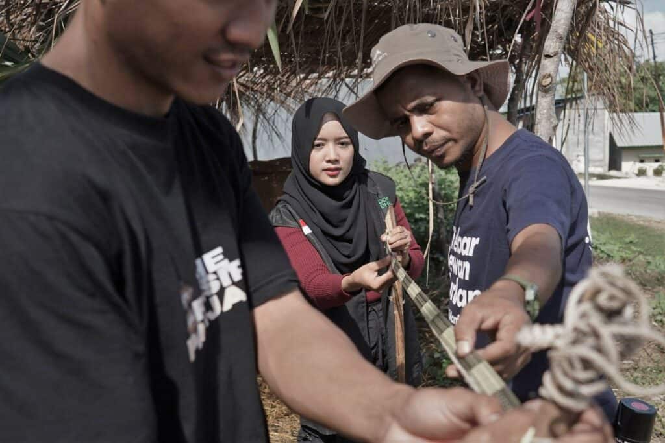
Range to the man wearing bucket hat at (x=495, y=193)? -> 1.78 m
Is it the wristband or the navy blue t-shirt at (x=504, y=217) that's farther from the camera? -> The navy blue t-shirt
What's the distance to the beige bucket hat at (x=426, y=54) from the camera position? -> 1.84 m
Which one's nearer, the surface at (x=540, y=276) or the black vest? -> The surface at (x=540, y=276)
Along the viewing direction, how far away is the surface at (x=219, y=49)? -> 1.26 m
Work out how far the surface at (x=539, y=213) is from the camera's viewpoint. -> 1.59 m
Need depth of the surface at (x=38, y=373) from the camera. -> 1.15 m
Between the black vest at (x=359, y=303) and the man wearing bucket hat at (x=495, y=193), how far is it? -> 0.82 m
